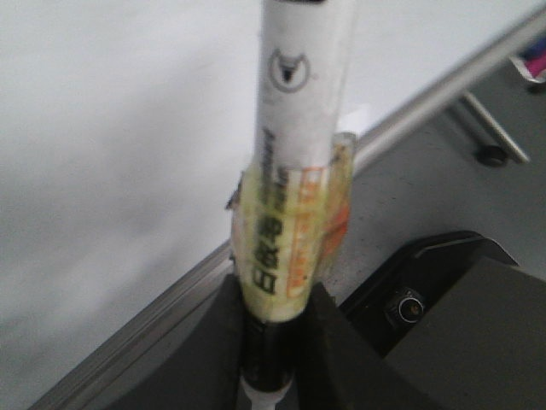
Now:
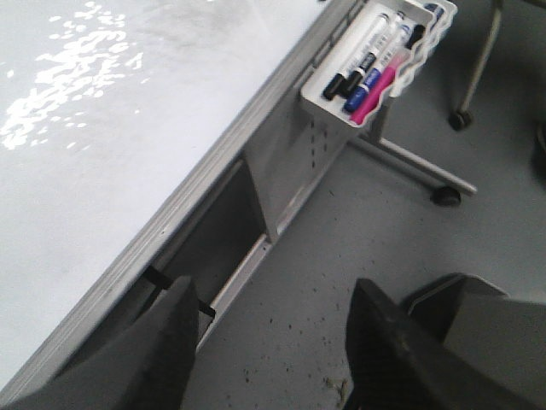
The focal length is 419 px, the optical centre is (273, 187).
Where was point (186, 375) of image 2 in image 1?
on the gripper
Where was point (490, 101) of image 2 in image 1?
out of view
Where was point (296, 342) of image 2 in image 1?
hidden
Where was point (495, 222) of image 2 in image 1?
[525, 193]
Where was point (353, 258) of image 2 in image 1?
[375, 188]
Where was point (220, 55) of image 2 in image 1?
out of view
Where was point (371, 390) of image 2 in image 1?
on the gripper
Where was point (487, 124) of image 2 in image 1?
out of view
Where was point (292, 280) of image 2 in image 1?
hidden
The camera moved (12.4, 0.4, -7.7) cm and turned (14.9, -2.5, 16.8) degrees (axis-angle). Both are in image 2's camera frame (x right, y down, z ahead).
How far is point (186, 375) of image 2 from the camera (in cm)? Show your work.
In image 1: it moves with the camera, so can't triangulate
Estimated depth ≈ 10.5 cm
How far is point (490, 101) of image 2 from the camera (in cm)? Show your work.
In image 1: out of view, so can't triangulate
Estimated depth ≈ 127.5 cm
